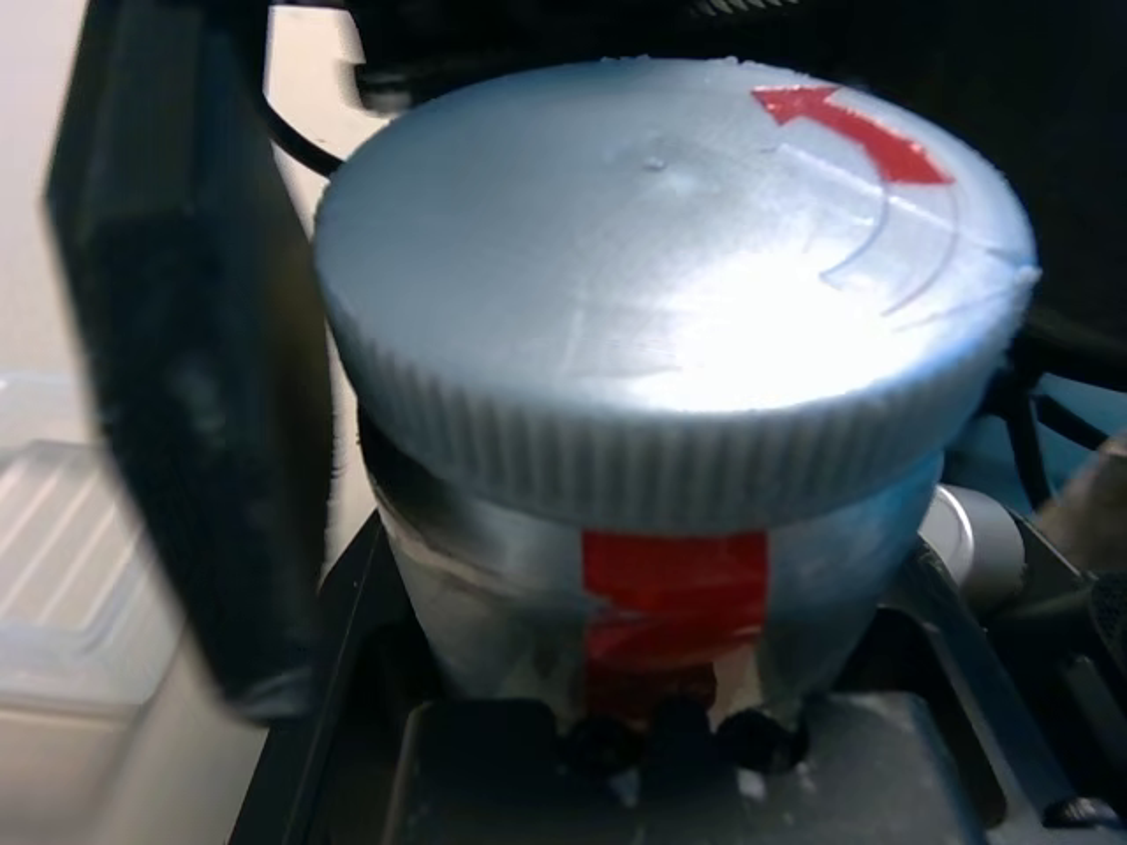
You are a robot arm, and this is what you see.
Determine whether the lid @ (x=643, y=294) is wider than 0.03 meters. yes
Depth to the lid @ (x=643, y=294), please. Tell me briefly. The distance from the camera to the lid @ (x=643, y=294) is 0.058 meters.
